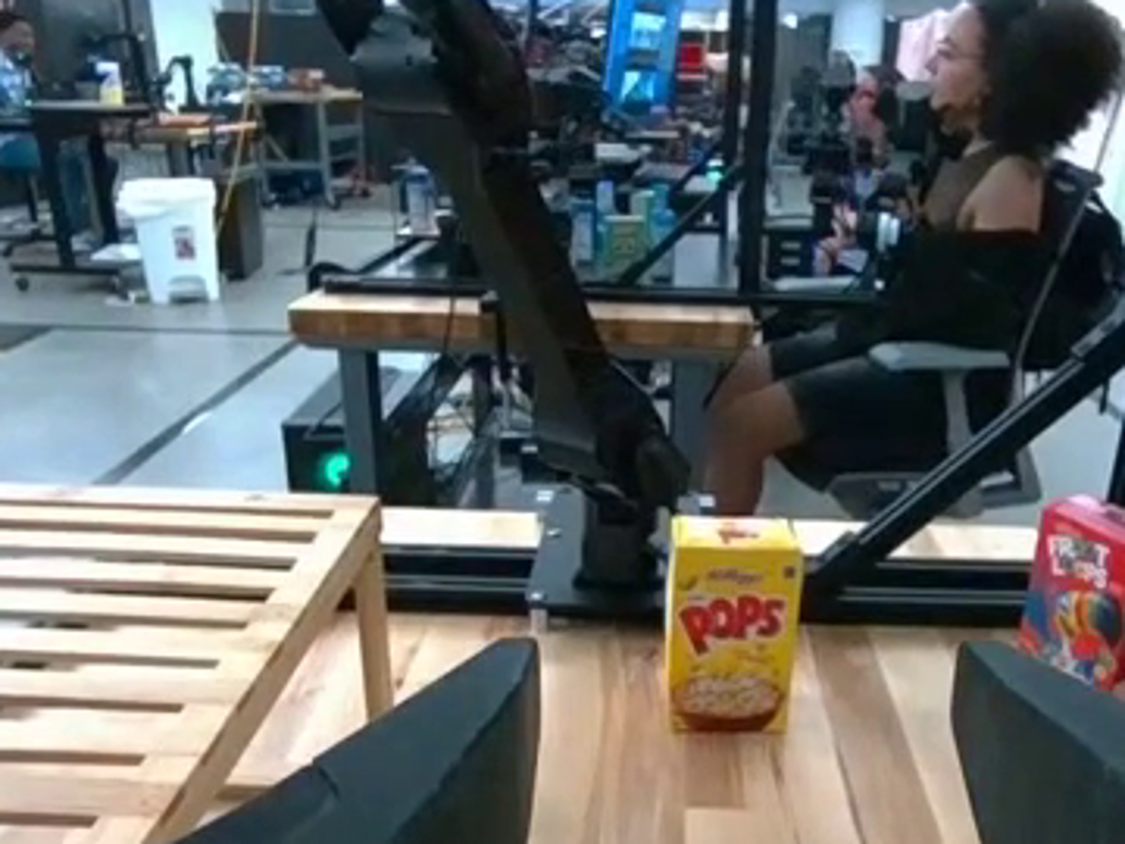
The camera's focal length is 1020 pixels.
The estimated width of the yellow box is eight centimetres.
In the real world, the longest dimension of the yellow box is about thirteen centimetres.
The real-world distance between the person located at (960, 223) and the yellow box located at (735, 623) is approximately one hundred thirty-nine centimetres.
